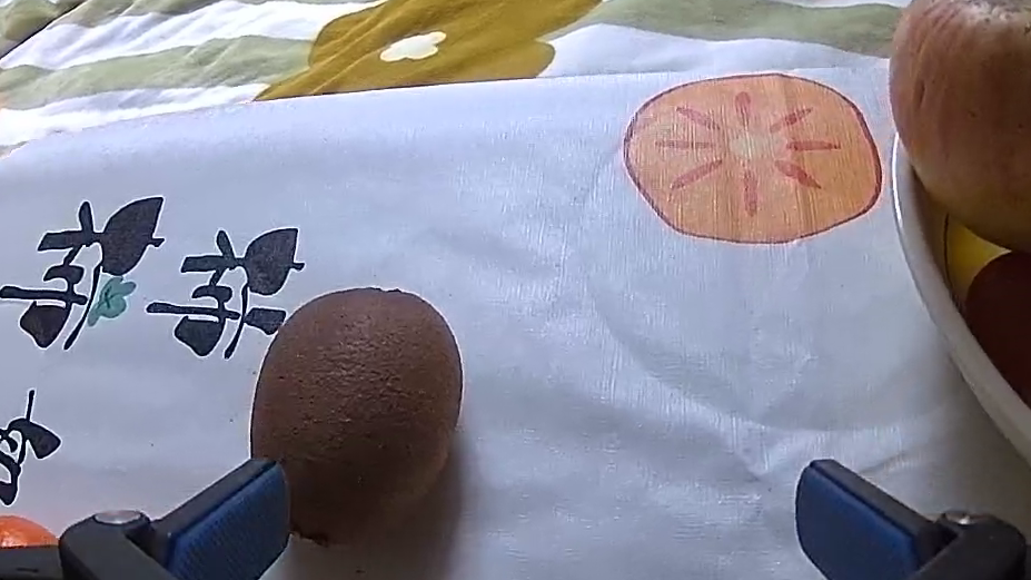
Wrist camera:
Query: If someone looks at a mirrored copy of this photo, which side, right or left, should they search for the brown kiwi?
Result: right
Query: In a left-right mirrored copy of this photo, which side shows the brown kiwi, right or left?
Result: right
